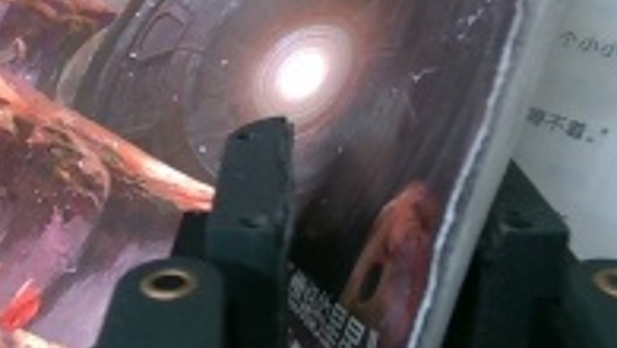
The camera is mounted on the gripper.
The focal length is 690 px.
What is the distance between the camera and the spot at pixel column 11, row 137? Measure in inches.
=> Its depth is about 6.0 in.
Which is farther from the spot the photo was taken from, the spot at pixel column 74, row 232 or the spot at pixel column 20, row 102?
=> the spot at pixel column 20, row 102
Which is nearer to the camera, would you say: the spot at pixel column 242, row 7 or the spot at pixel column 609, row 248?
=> That would be the spot at pixel column 609, row 248.
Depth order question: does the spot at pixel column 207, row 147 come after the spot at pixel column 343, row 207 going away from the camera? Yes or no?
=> Yes.
